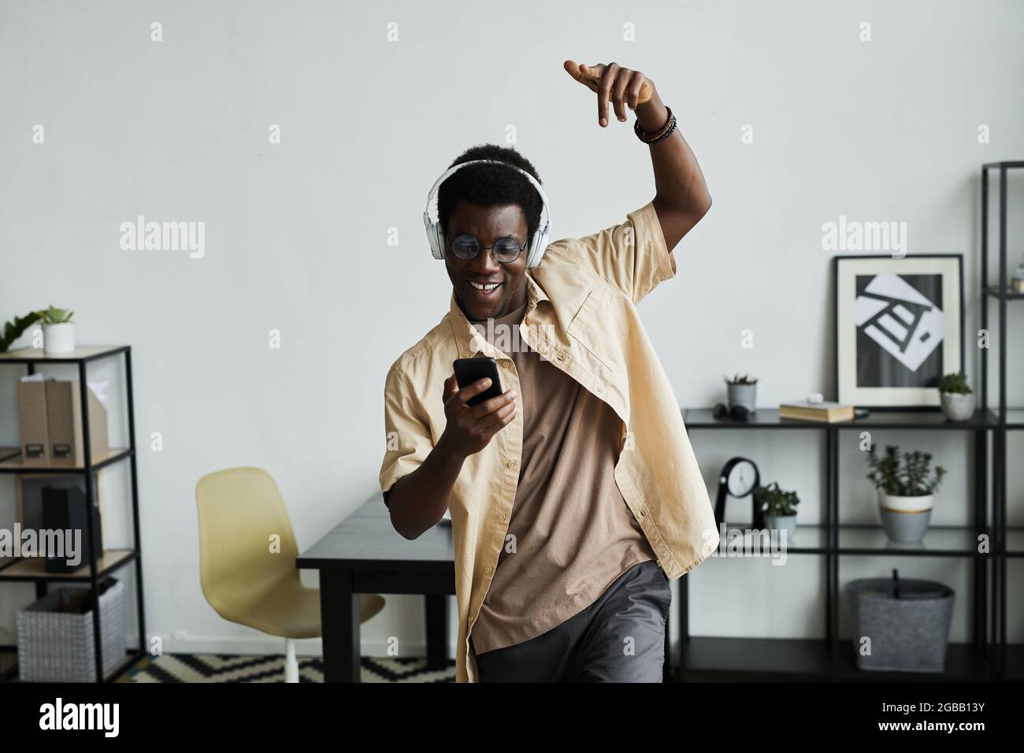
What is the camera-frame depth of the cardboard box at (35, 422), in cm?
335.7
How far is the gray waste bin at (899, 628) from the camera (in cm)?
317.0
